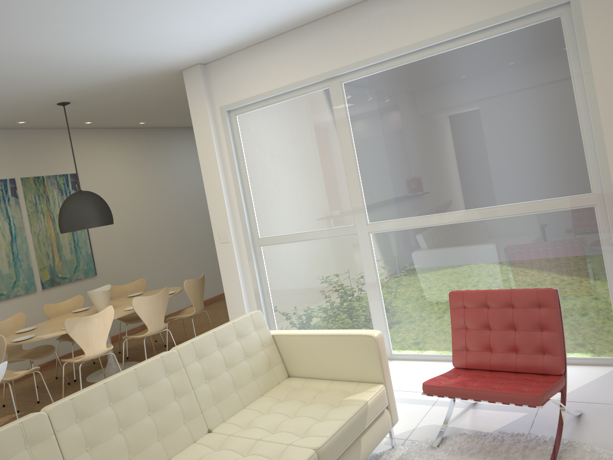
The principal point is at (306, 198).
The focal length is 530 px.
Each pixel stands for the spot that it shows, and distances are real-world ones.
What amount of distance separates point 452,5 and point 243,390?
128 inches

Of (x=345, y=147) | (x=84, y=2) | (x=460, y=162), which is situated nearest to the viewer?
(x=84, y=2)

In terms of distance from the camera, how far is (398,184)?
4658 millimetres

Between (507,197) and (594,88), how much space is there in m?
0.99

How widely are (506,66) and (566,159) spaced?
2.75 ft

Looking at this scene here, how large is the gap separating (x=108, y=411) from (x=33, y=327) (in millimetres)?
3901

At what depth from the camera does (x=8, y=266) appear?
6.68 metres

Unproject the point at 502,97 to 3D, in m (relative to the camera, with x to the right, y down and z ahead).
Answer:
(1.52, -0.78, 4.10)

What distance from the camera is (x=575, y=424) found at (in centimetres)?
318

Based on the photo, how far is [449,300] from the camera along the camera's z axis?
11.9ft

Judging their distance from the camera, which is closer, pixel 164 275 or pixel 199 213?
pixel 164 275

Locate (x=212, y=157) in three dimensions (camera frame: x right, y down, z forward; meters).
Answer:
(-1.00, -0.44, 5.61)

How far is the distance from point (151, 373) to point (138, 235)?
5869 mm

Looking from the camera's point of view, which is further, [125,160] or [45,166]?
[125,160]

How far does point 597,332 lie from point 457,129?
1.85m

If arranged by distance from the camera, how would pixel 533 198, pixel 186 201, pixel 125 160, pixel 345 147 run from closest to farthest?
pixel 533 198, pixel 345 147, pixel 125 160, pixel 186 201

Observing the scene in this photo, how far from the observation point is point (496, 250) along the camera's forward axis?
4.26 meters

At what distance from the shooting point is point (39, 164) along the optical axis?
23.7ft

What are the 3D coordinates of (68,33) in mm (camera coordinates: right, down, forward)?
(-1829, -1266, 4073)

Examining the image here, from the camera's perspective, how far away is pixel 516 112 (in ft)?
13.3

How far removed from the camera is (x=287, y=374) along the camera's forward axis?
3605 millimetres

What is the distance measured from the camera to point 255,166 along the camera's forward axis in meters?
5.51

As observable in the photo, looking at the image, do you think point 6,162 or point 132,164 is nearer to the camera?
point 6,162
